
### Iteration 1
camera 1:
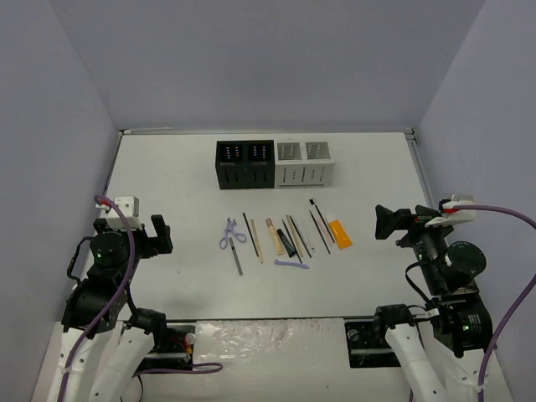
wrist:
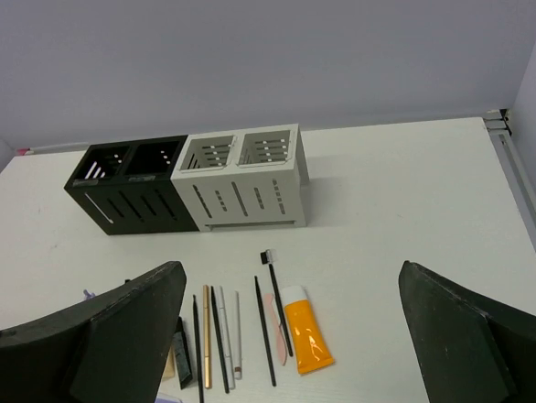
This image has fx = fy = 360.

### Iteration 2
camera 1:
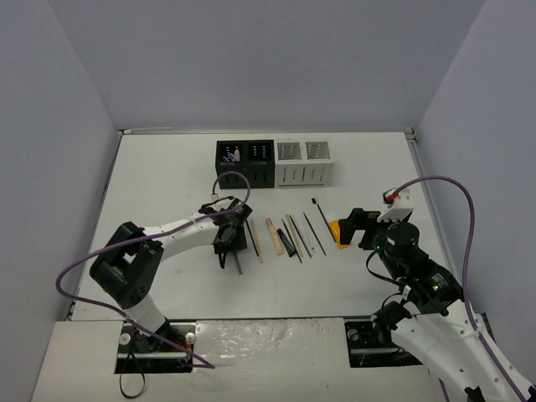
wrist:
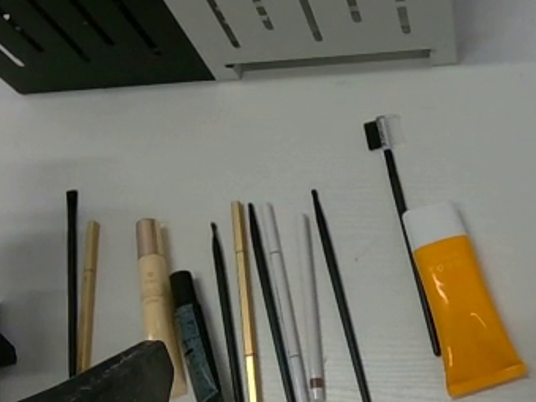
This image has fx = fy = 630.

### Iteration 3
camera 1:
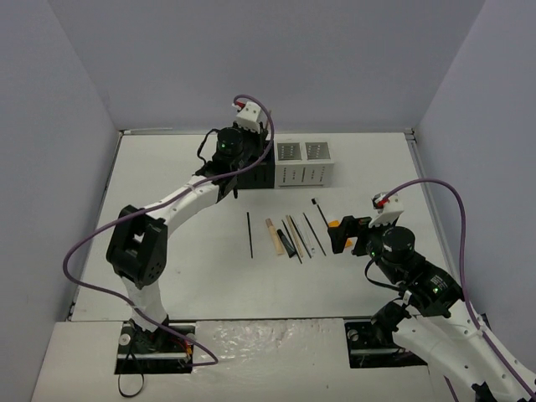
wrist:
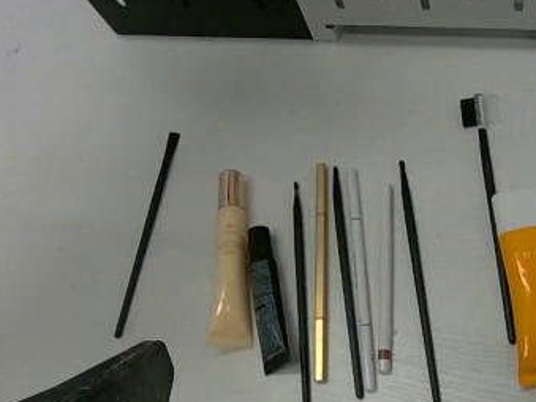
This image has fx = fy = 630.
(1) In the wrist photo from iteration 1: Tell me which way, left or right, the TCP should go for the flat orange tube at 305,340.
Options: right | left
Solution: right
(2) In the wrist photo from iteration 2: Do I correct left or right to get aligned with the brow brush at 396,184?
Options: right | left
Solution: right
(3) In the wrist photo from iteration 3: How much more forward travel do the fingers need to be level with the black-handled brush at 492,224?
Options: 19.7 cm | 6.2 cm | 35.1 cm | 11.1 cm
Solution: 19.7 cm
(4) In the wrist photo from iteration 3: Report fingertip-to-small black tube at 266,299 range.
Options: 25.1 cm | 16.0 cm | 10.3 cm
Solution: 25.1 cm
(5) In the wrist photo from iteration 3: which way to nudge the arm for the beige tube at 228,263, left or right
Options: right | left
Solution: left
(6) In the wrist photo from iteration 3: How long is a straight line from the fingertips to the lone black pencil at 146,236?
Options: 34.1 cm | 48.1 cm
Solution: 34.1 cm
